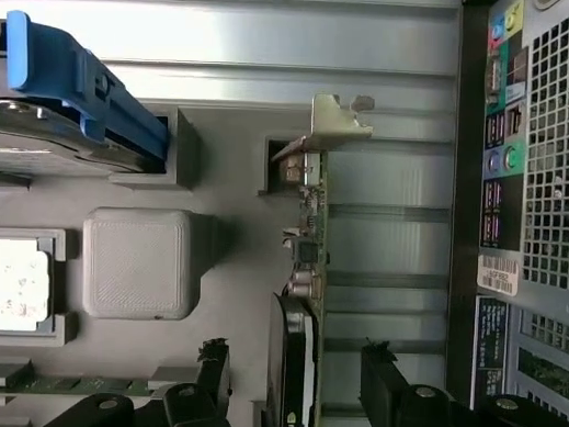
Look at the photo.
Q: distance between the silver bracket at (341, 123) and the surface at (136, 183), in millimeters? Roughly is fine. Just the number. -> 118
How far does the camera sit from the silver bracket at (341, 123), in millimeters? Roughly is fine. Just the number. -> 131
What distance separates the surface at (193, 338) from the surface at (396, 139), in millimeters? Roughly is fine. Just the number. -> 167
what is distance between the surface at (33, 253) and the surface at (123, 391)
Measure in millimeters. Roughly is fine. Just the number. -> 90
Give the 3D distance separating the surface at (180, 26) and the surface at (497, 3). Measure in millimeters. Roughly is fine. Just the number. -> 176
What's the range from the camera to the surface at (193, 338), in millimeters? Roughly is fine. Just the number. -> 248
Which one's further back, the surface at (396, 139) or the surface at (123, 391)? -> surface at (396, 139)
